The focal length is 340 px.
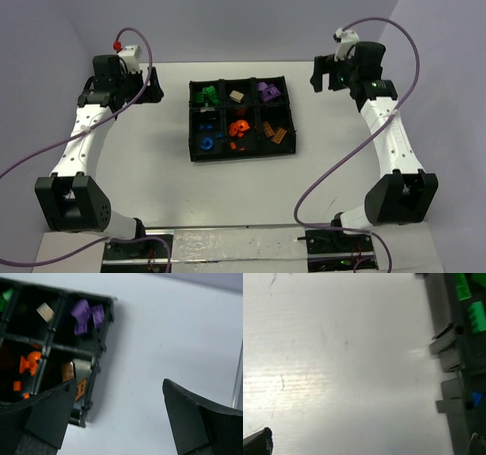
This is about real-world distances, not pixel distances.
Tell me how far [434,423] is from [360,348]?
11.4 cm

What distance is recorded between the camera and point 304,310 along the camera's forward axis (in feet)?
1.20

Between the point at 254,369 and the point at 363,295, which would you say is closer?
the point at 254,369

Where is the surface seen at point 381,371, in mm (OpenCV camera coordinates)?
(18, 8, 366)

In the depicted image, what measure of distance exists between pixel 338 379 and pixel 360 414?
1.73 inches

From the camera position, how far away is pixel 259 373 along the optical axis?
0.35 m

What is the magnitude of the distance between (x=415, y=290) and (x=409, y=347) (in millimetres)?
63

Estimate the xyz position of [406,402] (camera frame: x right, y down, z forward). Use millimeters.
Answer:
(46, 42, 365)

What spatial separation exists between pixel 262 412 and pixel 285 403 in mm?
24

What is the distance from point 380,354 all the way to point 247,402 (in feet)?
0.48

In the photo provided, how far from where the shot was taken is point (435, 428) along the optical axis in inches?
14.34

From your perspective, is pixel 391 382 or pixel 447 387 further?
pixel 391 382

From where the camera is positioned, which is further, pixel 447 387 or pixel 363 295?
pixel 363 295

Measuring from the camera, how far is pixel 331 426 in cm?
35.3

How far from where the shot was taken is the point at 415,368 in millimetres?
371

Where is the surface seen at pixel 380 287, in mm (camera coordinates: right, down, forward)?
(18, -83, 378)

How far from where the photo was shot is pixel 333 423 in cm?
35.4

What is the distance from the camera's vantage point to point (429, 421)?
1.196ft

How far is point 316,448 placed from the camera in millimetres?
348

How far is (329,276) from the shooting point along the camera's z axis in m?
0.37

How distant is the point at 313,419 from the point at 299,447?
0.03m
